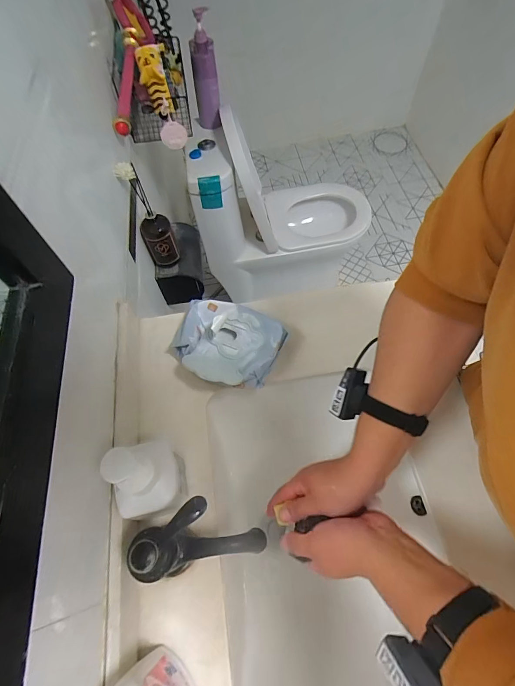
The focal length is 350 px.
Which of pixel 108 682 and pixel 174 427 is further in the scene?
pixel 174 427

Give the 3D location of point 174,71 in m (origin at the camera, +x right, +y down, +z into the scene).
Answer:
(-0.238, -0.774, 0.994)

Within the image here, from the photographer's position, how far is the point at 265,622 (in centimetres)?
53.3

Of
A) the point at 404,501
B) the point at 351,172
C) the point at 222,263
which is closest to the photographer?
the point at 404,501

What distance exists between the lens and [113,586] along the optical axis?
41.0 centimetres

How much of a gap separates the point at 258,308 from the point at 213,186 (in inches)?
25.33

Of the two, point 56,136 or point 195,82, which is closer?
point 56,136

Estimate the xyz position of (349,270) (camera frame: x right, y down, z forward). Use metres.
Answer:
(0.506, -0.400, 1.924)

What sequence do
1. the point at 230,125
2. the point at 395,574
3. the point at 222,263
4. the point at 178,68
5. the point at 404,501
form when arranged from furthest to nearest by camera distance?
the point at 222,263
the point at 230,125
the point at 178,68
the point at 404,501
the point at 395,574

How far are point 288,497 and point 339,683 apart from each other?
24.8cm

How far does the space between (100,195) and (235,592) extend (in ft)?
3.604

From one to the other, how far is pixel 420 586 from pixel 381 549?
1.82 inches

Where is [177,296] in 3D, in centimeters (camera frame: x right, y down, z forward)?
(-23.7, -13.7, 103.4)

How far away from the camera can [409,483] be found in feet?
1.827

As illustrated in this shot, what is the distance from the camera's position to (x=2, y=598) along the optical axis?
377 mm

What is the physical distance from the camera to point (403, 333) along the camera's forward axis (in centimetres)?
40.2

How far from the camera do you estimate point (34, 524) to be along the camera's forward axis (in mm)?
437

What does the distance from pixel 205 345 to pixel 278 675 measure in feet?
1.599

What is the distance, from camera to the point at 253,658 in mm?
493

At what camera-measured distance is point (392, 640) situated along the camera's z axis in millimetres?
332

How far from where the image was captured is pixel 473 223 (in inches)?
11.93

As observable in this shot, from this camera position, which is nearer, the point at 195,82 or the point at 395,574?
the point at 395,574

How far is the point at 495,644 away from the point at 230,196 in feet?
3.904
